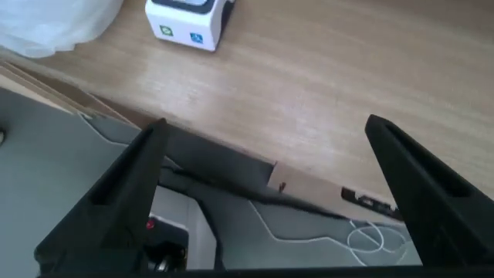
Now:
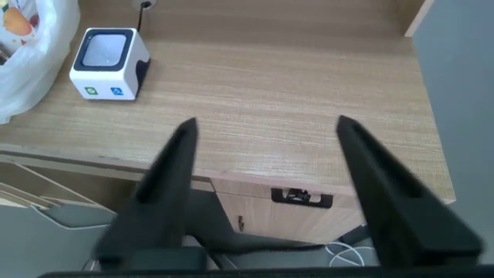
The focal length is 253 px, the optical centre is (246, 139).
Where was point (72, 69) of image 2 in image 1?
[149, 0]
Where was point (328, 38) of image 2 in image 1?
[471, 10]
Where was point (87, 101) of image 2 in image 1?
[158, 41]
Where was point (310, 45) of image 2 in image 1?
[443, 18]
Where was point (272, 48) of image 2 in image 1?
[391, 12]
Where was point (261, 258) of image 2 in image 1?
[284, 213]
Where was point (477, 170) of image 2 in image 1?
out of view
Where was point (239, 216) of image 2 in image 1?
[283, 183]
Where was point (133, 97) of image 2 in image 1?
[213, 48]
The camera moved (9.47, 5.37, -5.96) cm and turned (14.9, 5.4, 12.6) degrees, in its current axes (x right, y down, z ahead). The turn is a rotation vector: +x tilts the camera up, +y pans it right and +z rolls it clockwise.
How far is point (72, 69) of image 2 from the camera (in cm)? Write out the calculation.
Match in image 1: (149, 0)
Lens distortion: small
With the camera's turn undone = (149, 0) rotated by (-14.9, -5.4, -12.6) degrees = (111, 97)
Shift in x = 111 - 72 = 39 px
Pixels from centre = 111 - 246 = -135 px
Depth = (focal length * move right - pixels from centre * move ahead) / shift = (253 * 9.47 - (-135) * (-5.96)) / 39 = (2395.91 - 804.6) / 39 = 1591.31 / 39 = 40.8 cm
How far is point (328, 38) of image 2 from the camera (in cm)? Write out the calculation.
Match in image 1: (471, 10)
Lens distortion: small
With the camera's turn undone = (471, 10) rotated by (-14.9, -5.4, -12.6) degrees = (391, 55)
Shift in x = 391 - 328 = 63 px
Pixels from centre = 391 - 246 = 145 px
Depth = (focal length * move right - pixels from centre * move ahead) / shift = (253 * 9.47 - 145 * (-5.96)) / 63 = (2395.91 - (-864.2)) / 63 = 3260.11 / 63 = 51.7 cm
